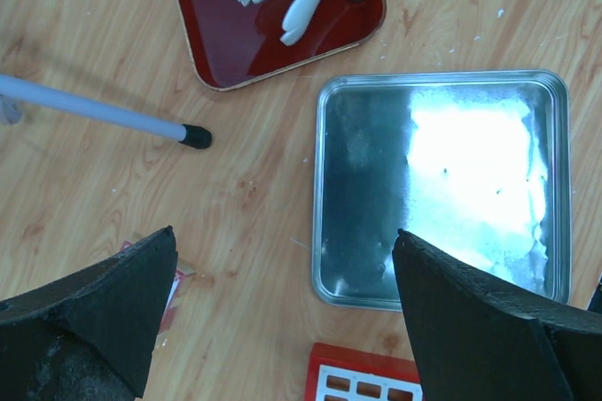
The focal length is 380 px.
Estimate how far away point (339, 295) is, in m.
0.311
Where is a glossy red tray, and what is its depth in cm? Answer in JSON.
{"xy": [240, 53], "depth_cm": 34.3}
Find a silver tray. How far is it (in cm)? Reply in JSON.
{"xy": [441, 153], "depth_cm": 30.2}
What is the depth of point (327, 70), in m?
0.328
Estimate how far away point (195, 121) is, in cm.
34.9
